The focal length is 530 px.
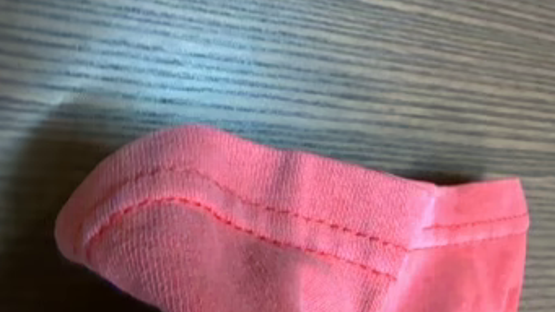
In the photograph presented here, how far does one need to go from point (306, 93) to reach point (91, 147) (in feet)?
0.219

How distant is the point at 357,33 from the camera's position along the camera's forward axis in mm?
174

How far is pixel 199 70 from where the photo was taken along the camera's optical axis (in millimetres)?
154

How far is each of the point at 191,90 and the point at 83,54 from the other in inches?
1.19

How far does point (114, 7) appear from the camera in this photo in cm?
14.3

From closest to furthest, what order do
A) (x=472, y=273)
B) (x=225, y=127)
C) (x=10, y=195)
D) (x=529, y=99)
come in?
(x=10, y=195) → (x=225, y=127) → (x=472, y=273) → (x=529, y=99)

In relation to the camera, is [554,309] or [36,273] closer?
[36,273]

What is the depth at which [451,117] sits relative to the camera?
19.3 centimetres

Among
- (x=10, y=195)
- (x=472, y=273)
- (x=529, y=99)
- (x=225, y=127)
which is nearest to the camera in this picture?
(x=10, y=195)

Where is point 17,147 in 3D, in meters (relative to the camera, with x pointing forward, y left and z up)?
(0.137, 0.067, 0.002)

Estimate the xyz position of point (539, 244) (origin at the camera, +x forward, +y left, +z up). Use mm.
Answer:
(220, -110, -37)

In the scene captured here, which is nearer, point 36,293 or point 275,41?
point 36,293

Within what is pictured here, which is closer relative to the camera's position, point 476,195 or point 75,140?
point 75,140

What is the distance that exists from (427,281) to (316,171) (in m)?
0.059

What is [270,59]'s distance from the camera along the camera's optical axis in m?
0.163

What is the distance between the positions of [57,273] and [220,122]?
0.204ft

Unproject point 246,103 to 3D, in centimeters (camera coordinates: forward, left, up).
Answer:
(16.1, 0.9, 1.6)

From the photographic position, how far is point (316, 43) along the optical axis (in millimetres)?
168

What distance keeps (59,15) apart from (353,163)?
0.099m

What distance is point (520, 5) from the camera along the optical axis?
20.1 centimetres

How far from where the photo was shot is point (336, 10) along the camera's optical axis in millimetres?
170

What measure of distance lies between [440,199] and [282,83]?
66mm

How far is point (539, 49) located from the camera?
20.8 cm
